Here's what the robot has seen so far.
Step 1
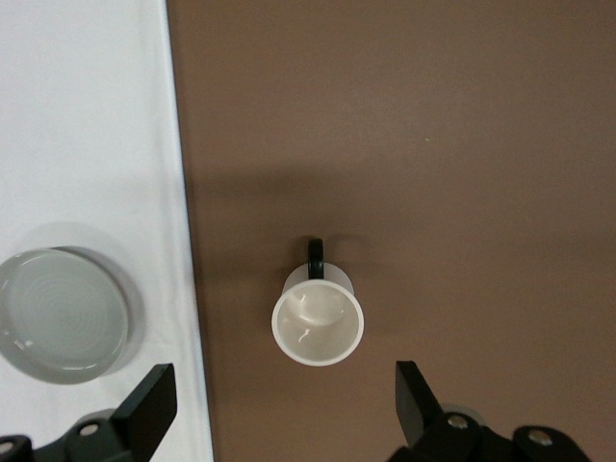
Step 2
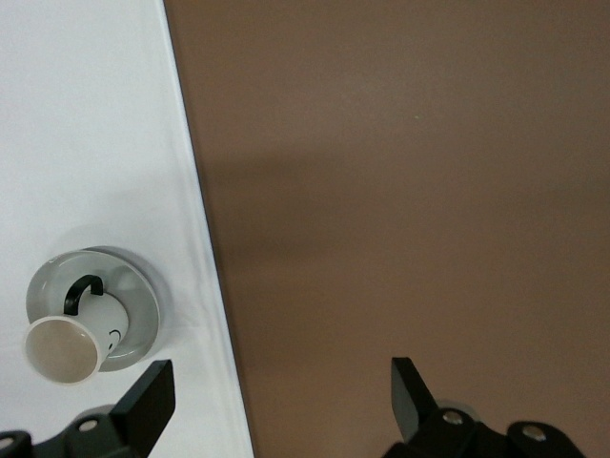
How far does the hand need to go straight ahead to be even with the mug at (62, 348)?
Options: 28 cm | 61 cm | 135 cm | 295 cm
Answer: 28 cm
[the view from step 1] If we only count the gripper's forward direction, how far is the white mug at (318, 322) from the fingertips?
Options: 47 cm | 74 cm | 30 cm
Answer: 30 cm
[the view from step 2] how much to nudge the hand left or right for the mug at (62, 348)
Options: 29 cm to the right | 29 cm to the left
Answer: 29 cm to the left
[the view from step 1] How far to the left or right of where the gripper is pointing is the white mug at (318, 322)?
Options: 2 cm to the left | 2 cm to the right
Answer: 2 cm to the right
